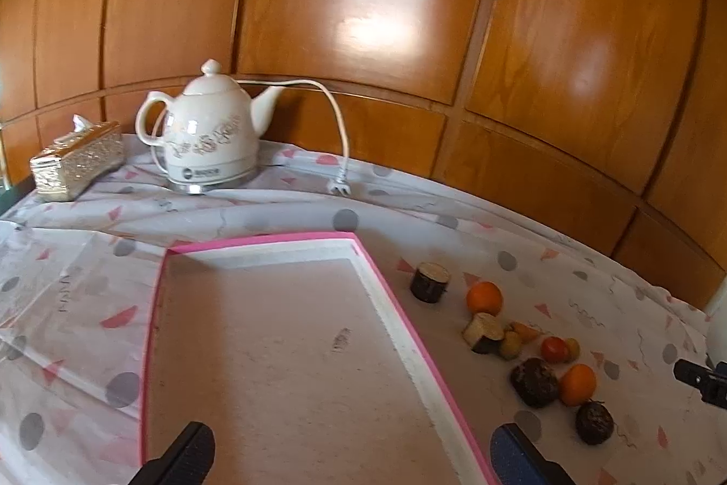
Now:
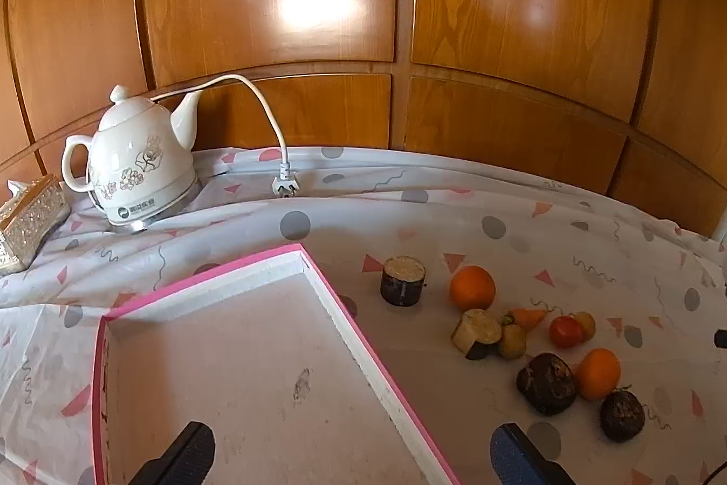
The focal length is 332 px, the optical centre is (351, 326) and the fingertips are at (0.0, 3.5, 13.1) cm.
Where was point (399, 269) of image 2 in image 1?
[430, 271]
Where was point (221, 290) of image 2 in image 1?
[278, 255]
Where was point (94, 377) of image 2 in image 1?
[155, 293]
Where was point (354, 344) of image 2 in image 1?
[390, 317]
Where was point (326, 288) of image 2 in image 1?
[373, 272]
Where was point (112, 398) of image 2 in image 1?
[164, 318]
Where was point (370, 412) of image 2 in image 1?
[394, 369]
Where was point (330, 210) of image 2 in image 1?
[376, 216]
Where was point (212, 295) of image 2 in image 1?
[269, 257]
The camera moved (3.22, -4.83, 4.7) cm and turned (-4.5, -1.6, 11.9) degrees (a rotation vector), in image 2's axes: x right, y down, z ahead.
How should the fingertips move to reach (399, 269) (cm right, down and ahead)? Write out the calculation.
In image 1: (430, 271)
Lens distortion: small
With the camera's turn undone = (430, 271) rotated by (4.5, 1.6, -11.9) degrees = (425, 227)
Parallax in y = 227 - 269 = -42 px
Pixels from centre = 227 - 326 = -99 px
Depth = (focal length * move down - pixels from centre * move ahead) / parallax = (332 * (-4.83) - (-99) * 4.7) / (-42) = (-1603.56 - (-465.3)) / (-42) = -1138.26 / (-42) = 27.1 cm
Right of the camera = (x - centre x) * depth / focal length = (399 - 351) * 27.1 / 332 = 3.9 cm
Down from the camera = (y - centre y) * depth / focal length = (269 - 326) * 27.1 / 332 = -4.7 cm
Offset = (right, down, depth) - fingertips = (3.9, -4.7, 27.1) - (0.0, 3.5, 13.1) = (3.9, -8.2, 14.0) cm
Between the fingers? no
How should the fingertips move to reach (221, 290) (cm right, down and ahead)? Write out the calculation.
In image 1: (278, 255)
Lens distortion: too large to triangulate
Depth ~ 26.3 cm
Right of the camera ~ -10.9 cm
Down from the camera ~ -3.0 cm
Offset = (right, down, depth) - fingertips = (-10.9, -3.0, 26.3) - (0.0, 3.5, 13.1) = (-10.9, -6.5, 13.2) cm
Between the fingers? no
